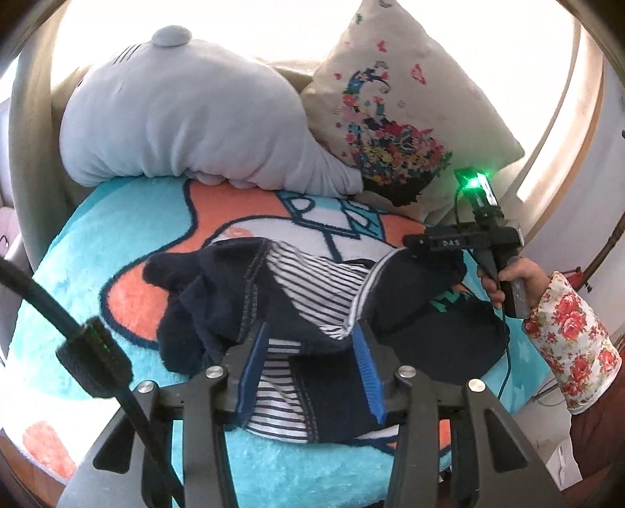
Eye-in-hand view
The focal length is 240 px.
(1) Measure how far the grey plush pillow @ (188, 117) and point (406, 289) are from each other. Use centimetres. A rough figure will do.
Solution: 29
(2) Measure how far point (446, 144) and the cream floral cushion @ (402, 98) are from each other. Use centimetres. A rough figure will do.
Solution: 9
(3) Measure how far point (270, 134) and point (488, 244) are from each other. Use centimetres. A rough figure will do.
Solution: 27
(4) Measure how far point (315, 193) and point (400, 287) are from each other. Use centimetres. A rough figure will do.
Solution: 19
(5) What's the depth to point (315, 193), in centimetres? A rough figure will do.
Solution: 34
